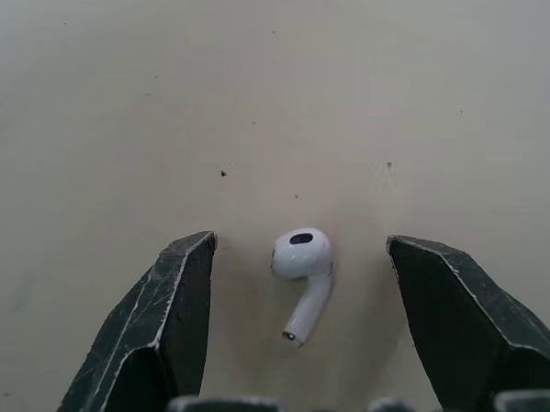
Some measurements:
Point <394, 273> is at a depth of 105 millimeters.
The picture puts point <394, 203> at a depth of 110 millimeters.
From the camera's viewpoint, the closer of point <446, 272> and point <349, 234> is point <446, 272>.
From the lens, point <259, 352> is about 100 millimeters away.
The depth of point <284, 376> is 98 millimeters.
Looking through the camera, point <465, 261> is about 74 millimeters away.
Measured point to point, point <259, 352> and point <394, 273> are 45 millimeters apart.
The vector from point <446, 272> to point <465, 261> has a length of 4 millimeters.
